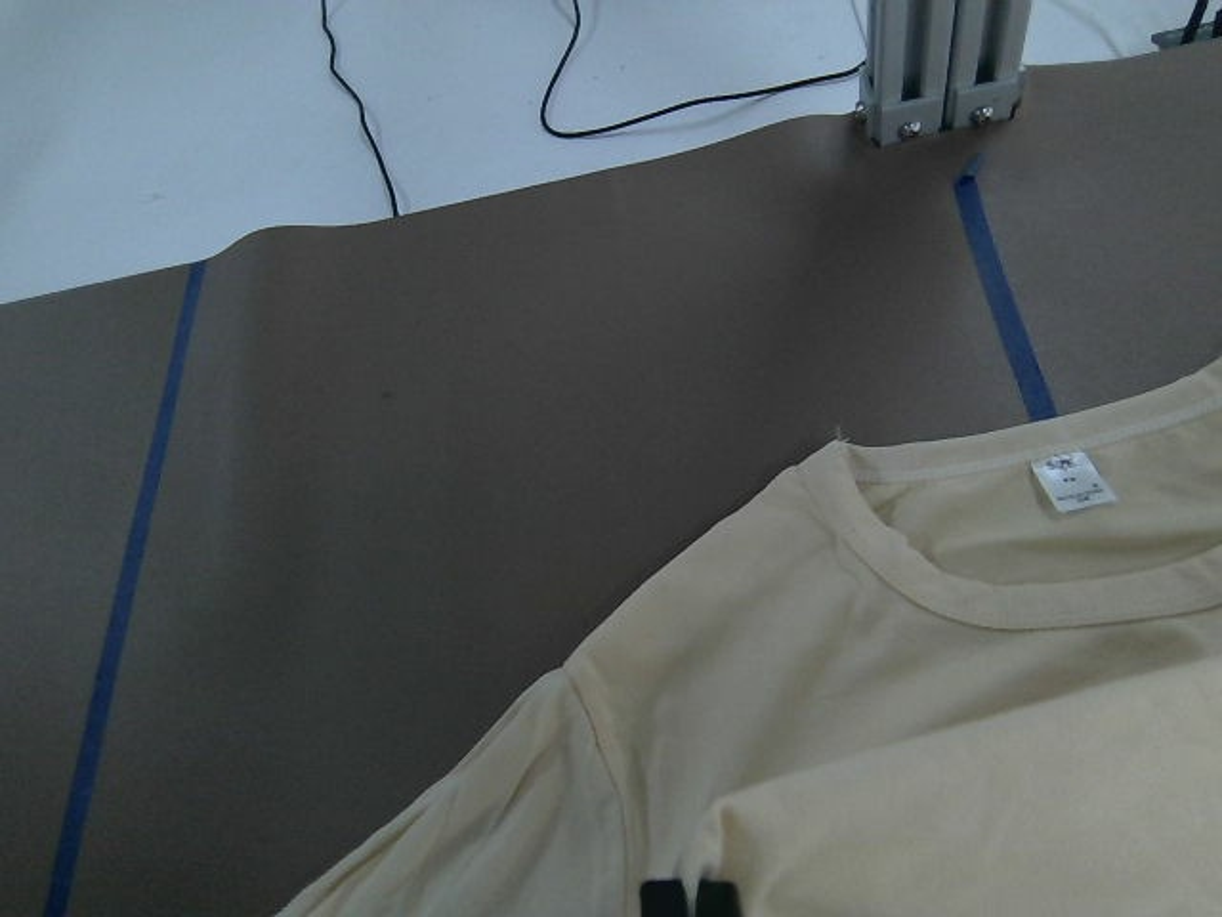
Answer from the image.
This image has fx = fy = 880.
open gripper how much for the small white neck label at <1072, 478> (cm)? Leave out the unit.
2.1
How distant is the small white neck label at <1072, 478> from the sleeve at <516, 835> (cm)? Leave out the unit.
23.8
